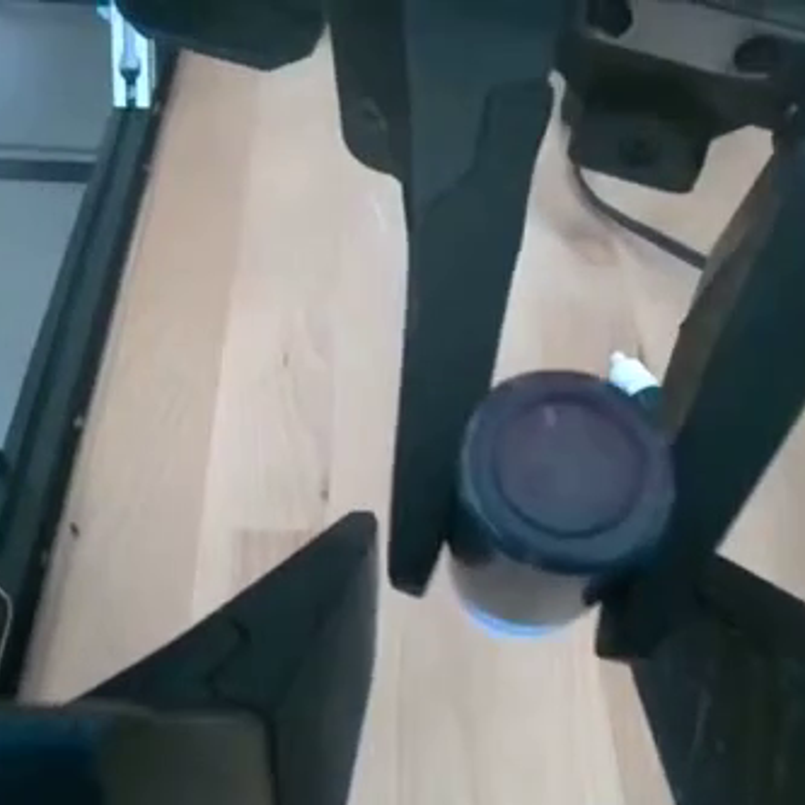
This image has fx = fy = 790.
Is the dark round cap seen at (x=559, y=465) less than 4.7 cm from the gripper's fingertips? yes
